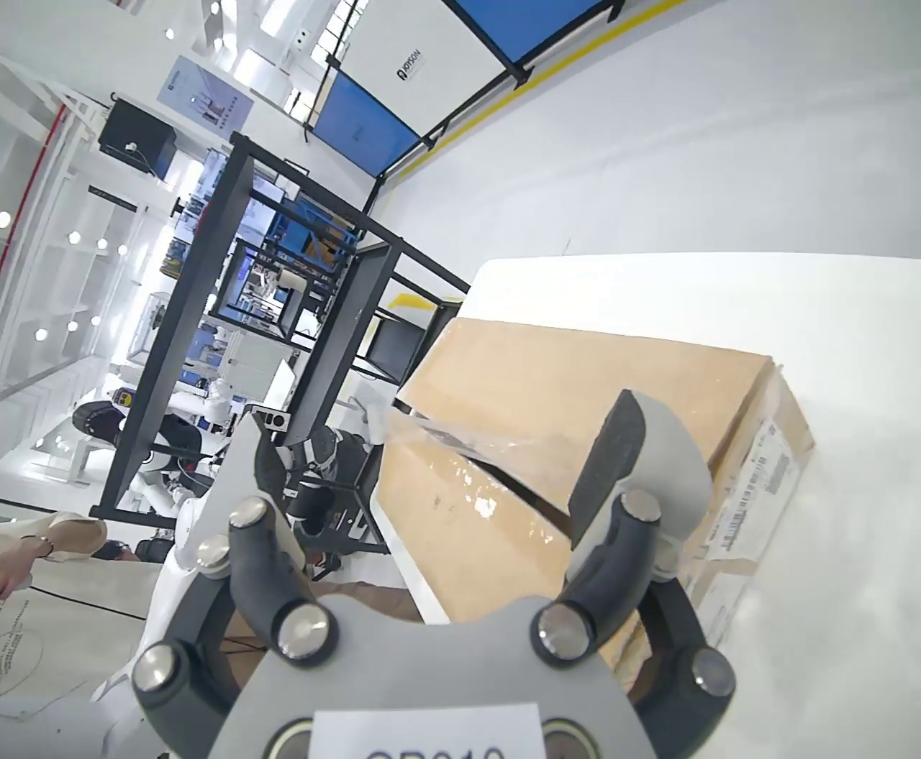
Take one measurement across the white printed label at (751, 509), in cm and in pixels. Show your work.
True size ≈ 7.9 cm
Edge pixels: (728, 559), (785, 439)
Size in the image = √((785 − 728)² + (559 − 439)²) = 133 px
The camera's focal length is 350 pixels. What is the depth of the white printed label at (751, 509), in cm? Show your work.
Depth = focal length × true size ÷ size in the image = 350 × 7.9 ÷ 133 = 20.8 cm
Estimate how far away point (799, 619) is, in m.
0.227
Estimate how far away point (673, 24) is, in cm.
130.3
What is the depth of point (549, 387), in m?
0.249
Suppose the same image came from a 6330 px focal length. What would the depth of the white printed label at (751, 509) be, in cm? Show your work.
Depth = focal length × true size ÷ size in the image = 6330 × 7.9 ÷ 133 = 376.0 cm
